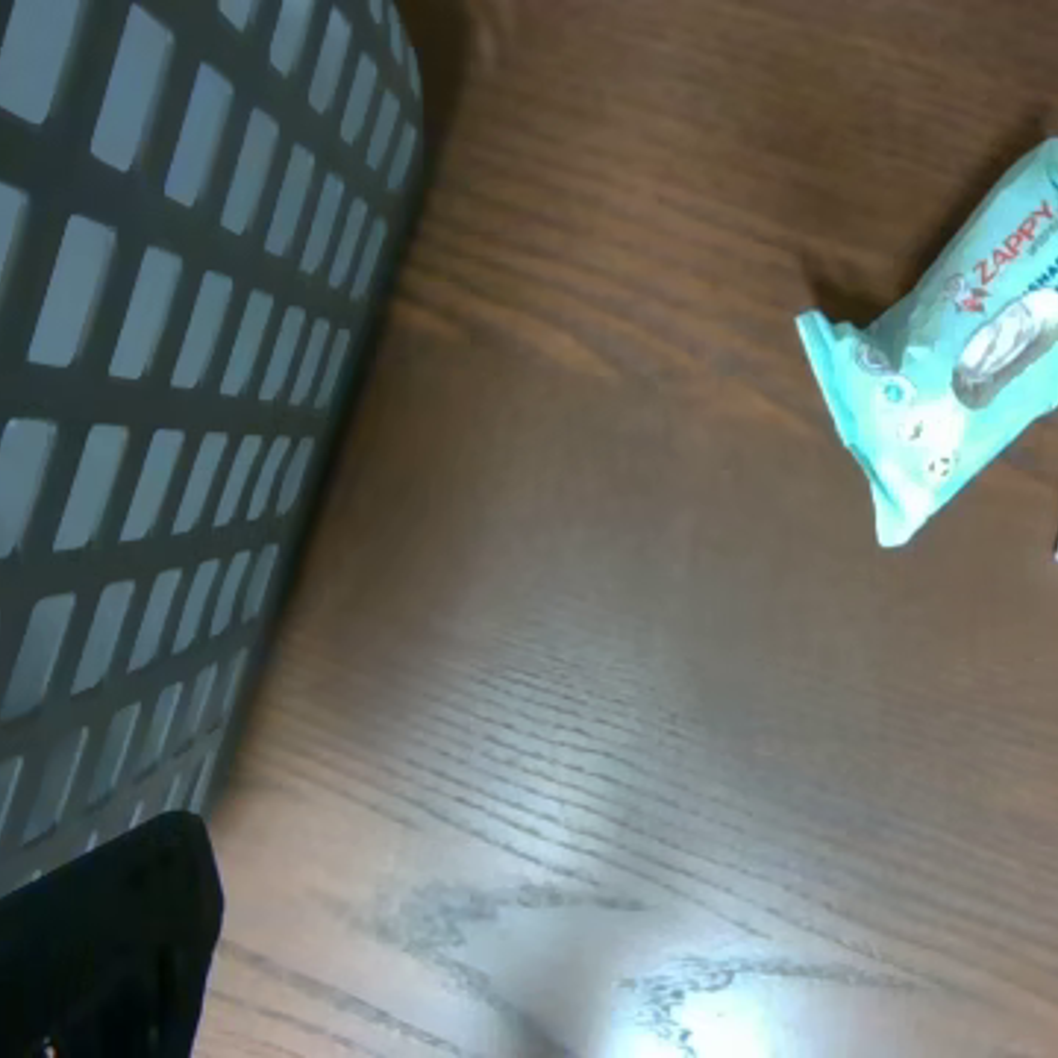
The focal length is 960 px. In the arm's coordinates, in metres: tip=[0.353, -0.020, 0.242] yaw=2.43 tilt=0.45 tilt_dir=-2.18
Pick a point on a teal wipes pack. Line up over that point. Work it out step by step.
Teal wipes pack: pixel (1027, 310)
Going straight down, the gripper lands at: (695, 618)
Gap right in the image ≈ 0.103 m
Gap up in the image ≈ 0.102 m
Image right, in the arm's axes = (cos(yaw), sin(yaw)) = (cos(2.43), sin(2.43)) = (-0.757, 0.653)
Image up, in the arm's axes = (-sin(yaw), cos(yaw)) = (-0.653, -0.757)
Move = gap right * image right + gap up * image up = 0.103 * (-0.757, 0.653) + 0.102 * (-0.653, -0.757) = (-0.145, -0.010) m
New position = tip + move = (0.353, -0.020) + (-0.145, -0.010) = (0.208, -0.030) m
Distance to move = sqrt((-0.145)^2 + (-0.010)^2) = 0.145 m
Already lined up (within 0.02 m)? 0.145 >= 0.02, so no
